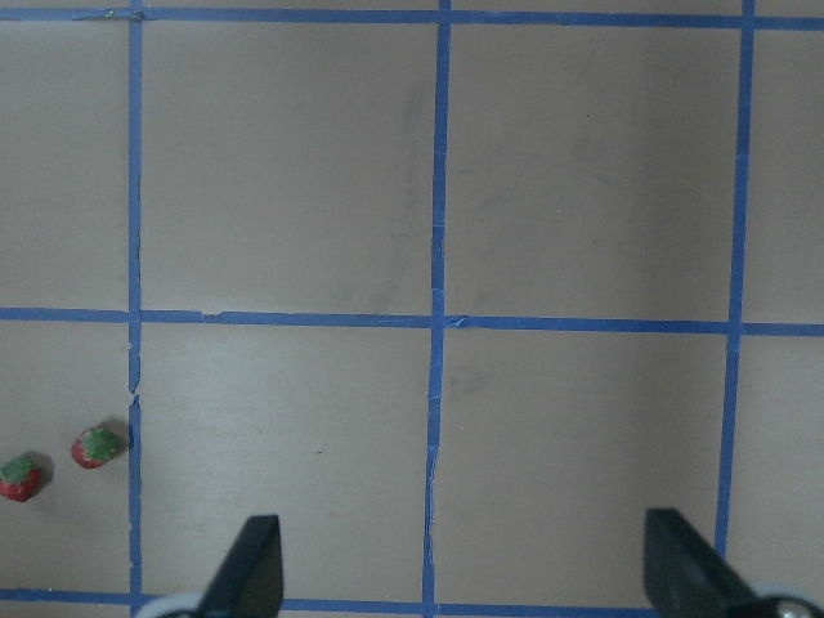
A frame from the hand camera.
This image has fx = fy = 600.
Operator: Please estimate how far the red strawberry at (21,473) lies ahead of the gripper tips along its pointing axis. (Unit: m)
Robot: Around 0.29 m.
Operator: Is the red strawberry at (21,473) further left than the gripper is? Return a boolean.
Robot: True
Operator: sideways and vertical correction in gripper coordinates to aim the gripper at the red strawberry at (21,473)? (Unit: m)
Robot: 0.32 m left / 0.10 m down.
